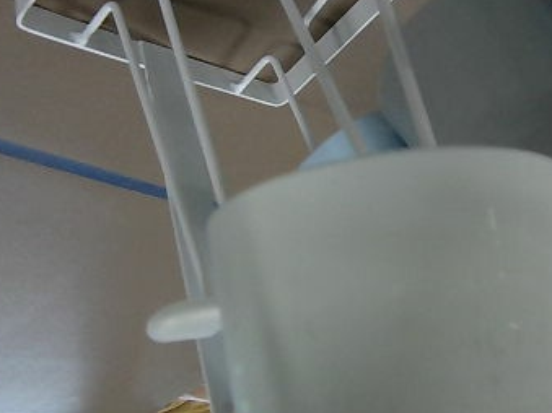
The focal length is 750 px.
<question>Say which is more distant from the camera: the spot at pixel <499, 179> or the white-tipped peg @ <188, 321>.
A. the spot at pixel <499, 179>
B. the white-tipped peg @ <188, 321></question>
<answer>B. the white-tipped peg @ <188, 321></answer>
<question>In the actual world, the spot at pixel <4, 181> is how far from the white-tipped peg @ <188, 321>?
A. 0.063 meters
B. 0.237 meters
C. 0.459 meters
D. 0.123 meters</question>
<answer>B. 0.237 meters</answer>
<question>Estimate the distance between the camera and the spot at pixel <4, 181>.
A. 0.401 meters
B. 0.752 meters</question>
<answer>A. 0.401 meters</answer>
<question>Tell me the distance between the spot at pixel <241, 46> and the cup @ <416, 361>.
A. 2.147 meters
B. 0.259 meters
C. 1.061 meters
D. 0.524 meters</question>
<answer>B. 0.259 meters</answer>
<question>What's the z-distance of the cup @ <416, 361> from the camera?
A. 0.110 meters
B. 0.181 meters</question>
<answer>A. 0.110 meters</answer>
<question>Give me the range from the camera to the spot at pixel <227, 378>.
A. 0.183 meters
B. 0.085 meters
C. 0.268 meters
D. 0.125 meters</question>
<answer>C. 0.268 meters</answer>
<question>how far apart the spot at pixel <499, 179> and the spot at pixel <437, 249></question>
<answer>0.015 meters</answer>
